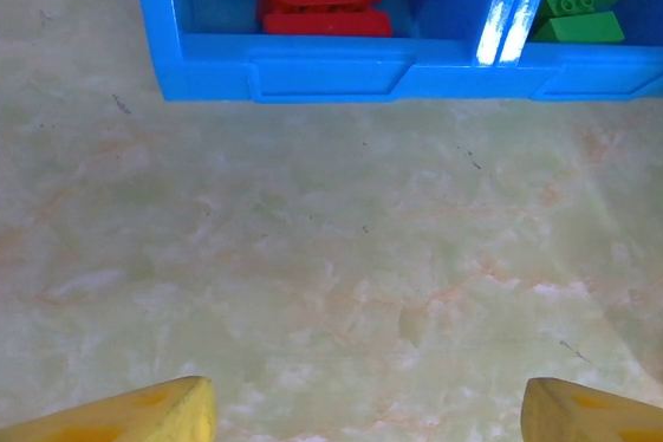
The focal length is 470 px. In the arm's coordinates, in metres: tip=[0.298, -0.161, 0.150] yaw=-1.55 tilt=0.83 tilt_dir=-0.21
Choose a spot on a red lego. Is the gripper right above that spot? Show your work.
Red lego: pixel (369, 23)
Where the gripper would land: (297, 367)
Gap right in the picture ≈ 0.023 m
Gap up in the picture ≈ 0.169 m
Picture right, in the arm's axes = (cos(yaw), sin(yaw)) = (cos(-1.55), sin(-1.55)) = (0.021, -1.000)
Picture up, in the arm's axes = (-sin(yaw), cos(yaw)) = (1.000, 0.021)
Move = gap right × picture right + gap up × picture up = 0.023 × (0.021, -1.000) + 0.169 × (1.000, 0.021) = (0.169, -0.019) m
Target = tip + move = (0.298, -0.161) + (0.169, -0.019) = (0.467, -0.180) m
Length of the move = √(0.169² + (-0.019)²) = 0.170 m
Lined up (within 0.02 m)? 0.170 ≥ 0.02, so no
